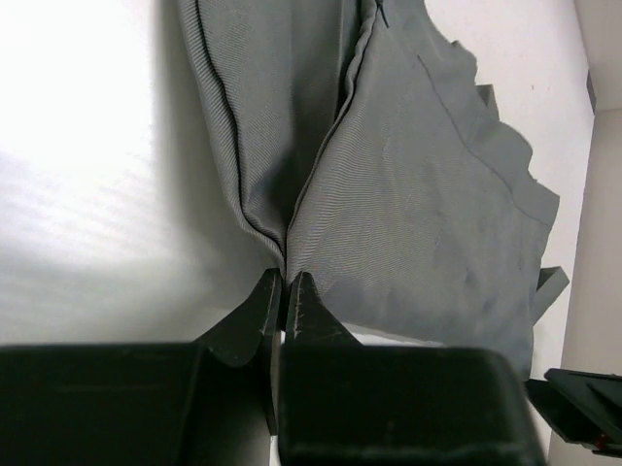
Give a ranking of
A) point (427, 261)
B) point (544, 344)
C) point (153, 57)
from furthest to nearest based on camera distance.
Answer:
1. point (544, 344)
2. point (427, 261)
3. point (153, 57)

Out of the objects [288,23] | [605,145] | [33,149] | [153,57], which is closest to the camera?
[33,149]

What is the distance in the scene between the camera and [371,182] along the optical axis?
207 millimetres

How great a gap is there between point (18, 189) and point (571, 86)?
73.8 cm

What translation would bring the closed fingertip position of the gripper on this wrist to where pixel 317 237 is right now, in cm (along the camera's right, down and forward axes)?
(1.1, -1.6, 2.1)

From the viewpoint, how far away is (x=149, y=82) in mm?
138

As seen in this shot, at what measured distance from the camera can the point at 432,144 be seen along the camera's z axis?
0.257 metres

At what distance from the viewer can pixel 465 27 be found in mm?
317

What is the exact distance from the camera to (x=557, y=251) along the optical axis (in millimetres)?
608

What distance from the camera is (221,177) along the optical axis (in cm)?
14.3

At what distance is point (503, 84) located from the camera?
0.389 m

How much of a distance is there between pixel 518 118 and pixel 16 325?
481 millimetres

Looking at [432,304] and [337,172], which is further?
[432,304]

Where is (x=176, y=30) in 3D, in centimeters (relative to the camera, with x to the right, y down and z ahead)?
(-4.8, -7.8, 14.4)

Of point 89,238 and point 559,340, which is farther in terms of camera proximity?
point 559,340

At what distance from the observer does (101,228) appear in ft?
0.427

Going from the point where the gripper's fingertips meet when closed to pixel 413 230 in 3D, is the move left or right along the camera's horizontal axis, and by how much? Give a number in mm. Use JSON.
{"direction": "right", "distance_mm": 74}

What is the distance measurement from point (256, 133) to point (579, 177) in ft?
2.489

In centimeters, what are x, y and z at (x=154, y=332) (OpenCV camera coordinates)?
(-5.7, 3.7, 14.6)

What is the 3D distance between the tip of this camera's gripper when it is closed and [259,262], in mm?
36

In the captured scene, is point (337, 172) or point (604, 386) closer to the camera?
point (337, 172)

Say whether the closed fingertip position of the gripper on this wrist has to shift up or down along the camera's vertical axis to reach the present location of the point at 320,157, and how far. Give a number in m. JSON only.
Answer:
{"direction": "up", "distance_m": 0.054}

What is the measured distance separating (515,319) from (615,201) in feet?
1.629

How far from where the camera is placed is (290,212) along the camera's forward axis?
0.170 m

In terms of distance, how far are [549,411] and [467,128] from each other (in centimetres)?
36.6

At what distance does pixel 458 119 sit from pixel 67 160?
259mm

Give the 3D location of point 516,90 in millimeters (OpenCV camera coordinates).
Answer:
(235, -161, 417)
